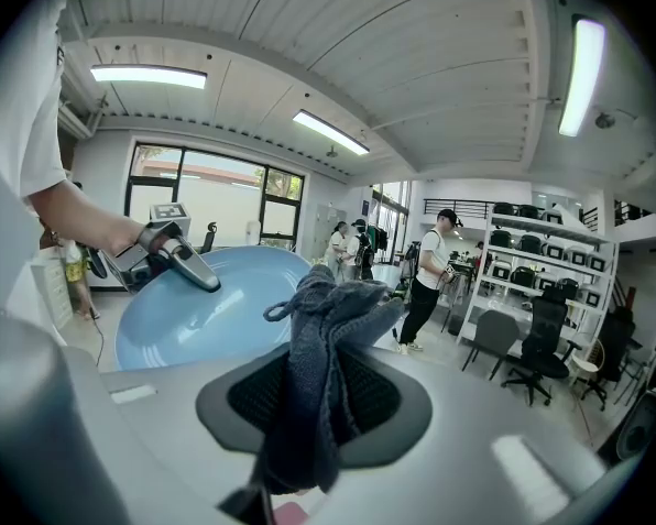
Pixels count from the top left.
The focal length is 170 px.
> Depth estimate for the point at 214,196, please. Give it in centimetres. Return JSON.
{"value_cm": 260.6}
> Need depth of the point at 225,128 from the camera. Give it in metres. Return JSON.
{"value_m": 2.105}
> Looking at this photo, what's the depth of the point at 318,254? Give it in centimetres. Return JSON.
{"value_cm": 348.7}
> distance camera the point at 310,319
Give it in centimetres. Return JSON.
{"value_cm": 9.4}
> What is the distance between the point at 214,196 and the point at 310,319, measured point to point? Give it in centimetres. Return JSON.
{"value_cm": 352.3}
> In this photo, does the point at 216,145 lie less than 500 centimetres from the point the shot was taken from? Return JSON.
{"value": true}
